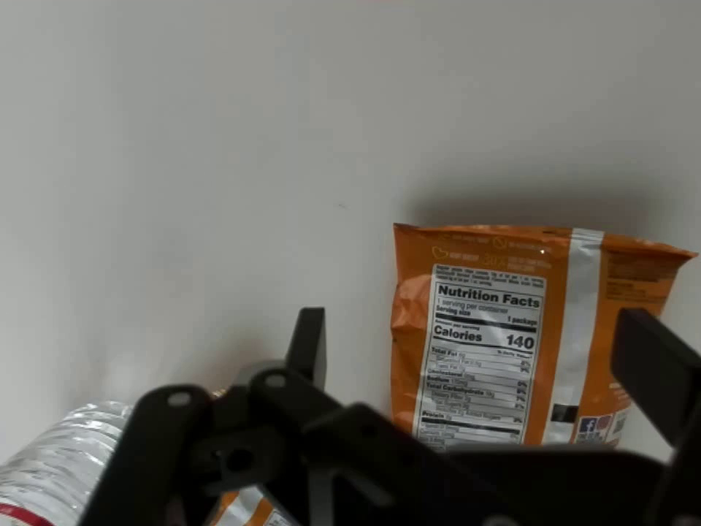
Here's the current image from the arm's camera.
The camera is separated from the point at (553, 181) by 0.270 m.
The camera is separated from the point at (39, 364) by 0.290 m.
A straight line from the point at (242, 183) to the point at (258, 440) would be 0.182 m long.
